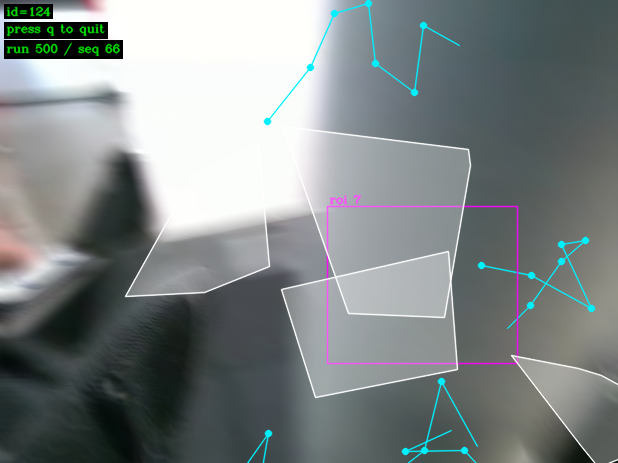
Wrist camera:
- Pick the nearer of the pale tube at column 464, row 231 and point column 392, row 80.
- the pale tube at column 464, row 231
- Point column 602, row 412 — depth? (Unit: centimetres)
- approximately 5.5 centimetres
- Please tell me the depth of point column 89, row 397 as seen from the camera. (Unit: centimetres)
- approximately 5.9 centimetres
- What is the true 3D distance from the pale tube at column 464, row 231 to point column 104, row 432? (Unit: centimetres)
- approximately 6.2 centimetres
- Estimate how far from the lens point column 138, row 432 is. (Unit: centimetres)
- approximately 6.4 centimetres
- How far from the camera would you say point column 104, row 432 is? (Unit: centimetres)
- approximately 6.2 centimetres
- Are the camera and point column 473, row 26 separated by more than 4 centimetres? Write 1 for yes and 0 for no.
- 1
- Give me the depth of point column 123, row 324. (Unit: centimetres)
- approximately 7.0 centimetres
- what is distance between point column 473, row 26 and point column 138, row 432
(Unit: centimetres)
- approximately 8.4 centimetres
